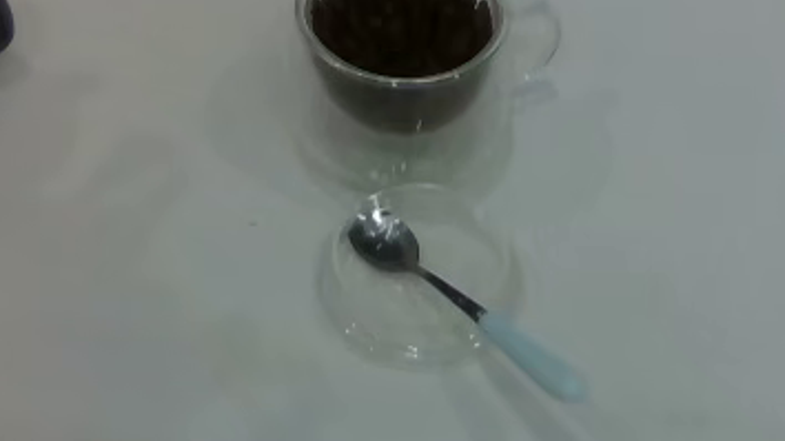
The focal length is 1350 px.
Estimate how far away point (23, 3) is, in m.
0.644
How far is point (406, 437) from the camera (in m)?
0.531
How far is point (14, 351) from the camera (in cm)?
54.1
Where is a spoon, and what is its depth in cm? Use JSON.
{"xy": [382, 236], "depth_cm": 57.8}
